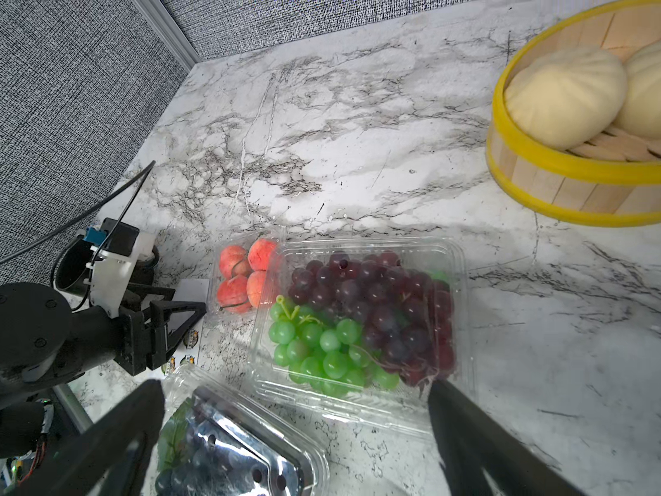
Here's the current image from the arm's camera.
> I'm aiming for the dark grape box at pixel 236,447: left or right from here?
I'm going with left.
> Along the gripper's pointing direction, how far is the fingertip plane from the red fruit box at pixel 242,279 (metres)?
0.216 m in the pointing direction.
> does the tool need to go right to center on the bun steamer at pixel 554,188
Yep.
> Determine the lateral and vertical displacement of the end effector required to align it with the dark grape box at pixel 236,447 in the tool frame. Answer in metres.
It's 0.047 m left and 0.140 m down.
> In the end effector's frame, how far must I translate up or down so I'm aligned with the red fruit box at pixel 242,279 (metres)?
Move 0.099 m down.
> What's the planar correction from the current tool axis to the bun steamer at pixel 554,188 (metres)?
It's 0.206 m right and 0.023 m up in the gripper's frame.
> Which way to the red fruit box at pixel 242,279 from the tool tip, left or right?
Left, I think.
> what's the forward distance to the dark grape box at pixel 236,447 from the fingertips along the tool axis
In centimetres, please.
6.2 cm ahead.
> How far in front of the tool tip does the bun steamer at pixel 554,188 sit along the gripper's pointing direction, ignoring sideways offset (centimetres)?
15.6 cm in the pointing direction.
